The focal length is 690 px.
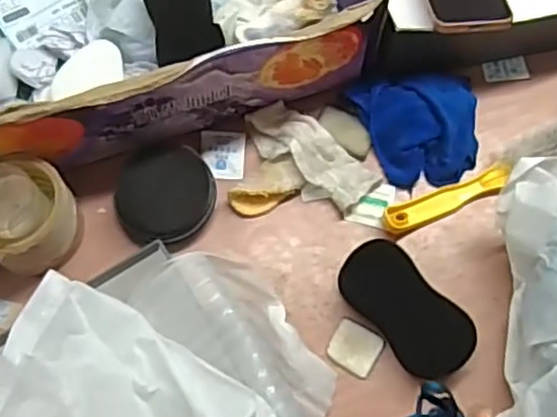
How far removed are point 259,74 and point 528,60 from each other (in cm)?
30.0

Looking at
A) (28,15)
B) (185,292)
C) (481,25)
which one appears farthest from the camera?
(28,15)

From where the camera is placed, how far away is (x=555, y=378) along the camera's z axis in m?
0.56

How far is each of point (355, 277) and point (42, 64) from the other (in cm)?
36.7

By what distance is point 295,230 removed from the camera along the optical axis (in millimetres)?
666

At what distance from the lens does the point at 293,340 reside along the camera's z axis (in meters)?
0.60

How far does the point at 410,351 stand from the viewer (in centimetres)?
61.8

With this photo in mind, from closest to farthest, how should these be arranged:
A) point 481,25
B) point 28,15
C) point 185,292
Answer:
point 185,292 → point 481,25 → point 28,15

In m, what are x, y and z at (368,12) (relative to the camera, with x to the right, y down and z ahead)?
(0.077, -0.169, 0.585)

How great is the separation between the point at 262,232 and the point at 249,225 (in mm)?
14

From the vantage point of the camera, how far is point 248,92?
25.44 inches

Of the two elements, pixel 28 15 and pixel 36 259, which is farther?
pixel 28 15

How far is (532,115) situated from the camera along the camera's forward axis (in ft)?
2.31

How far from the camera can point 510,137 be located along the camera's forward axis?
2.257 feet

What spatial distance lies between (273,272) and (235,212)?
0.07 m

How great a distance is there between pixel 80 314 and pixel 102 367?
0.157 feet

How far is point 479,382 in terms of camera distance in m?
0.61

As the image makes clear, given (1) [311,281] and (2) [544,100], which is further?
(2) [544,100]

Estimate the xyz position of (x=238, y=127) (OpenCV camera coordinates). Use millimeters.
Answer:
(-41, -83, 693)

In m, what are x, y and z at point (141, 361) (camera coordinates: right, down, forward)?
(-0.098, 0.107, 0.504)

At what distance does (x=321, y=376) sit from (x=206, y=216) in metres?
0.17

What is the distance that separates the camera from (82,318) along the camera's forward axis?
0.53 meters

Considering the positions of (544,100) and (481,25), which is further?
(544,100)
